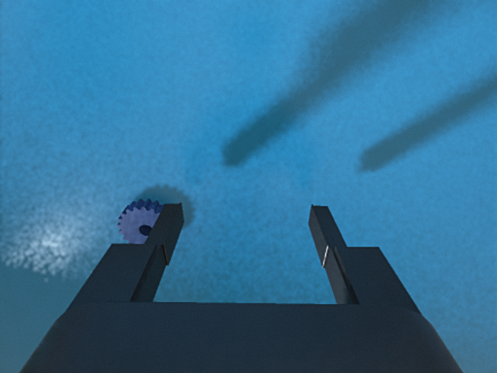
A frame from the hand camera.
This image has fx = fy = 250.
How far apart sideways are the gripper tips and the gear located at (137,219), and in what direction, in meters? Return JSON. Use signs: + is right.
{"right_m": -0.063}
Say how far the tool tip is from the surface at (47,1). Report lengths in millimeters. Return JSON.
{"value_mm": 122}
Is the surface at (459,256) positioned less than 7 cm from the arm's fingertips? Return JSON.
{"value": false}
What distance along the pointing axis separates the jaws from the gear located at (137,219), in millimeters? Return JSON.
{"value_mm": 10}
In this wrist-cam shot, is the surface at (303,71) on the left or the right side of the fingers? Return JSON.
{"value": "right"}
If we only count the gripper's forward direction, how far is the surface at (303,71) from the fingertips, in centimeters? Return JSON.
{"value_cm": 1.7}
